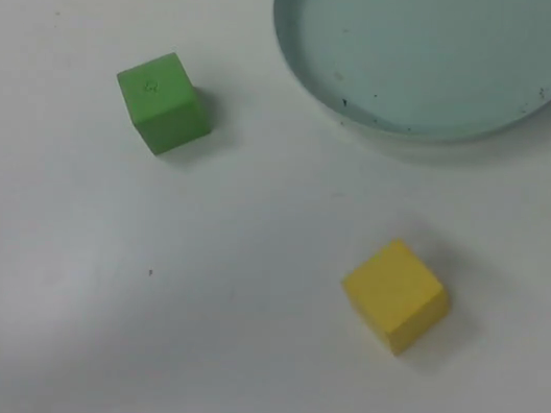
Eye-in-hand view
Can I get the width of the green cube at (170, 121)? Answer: 37 mm, roughly.
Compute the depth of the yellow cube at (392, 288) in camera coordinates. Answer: I'd estimate 436 mm.
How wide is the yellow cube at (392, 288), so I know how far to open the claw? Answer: I'd estimate 37 mm.
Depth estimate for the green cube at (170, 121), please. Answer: 507 mm.
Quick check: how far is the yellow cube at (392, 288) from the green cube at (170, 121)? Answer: approx 160 mm
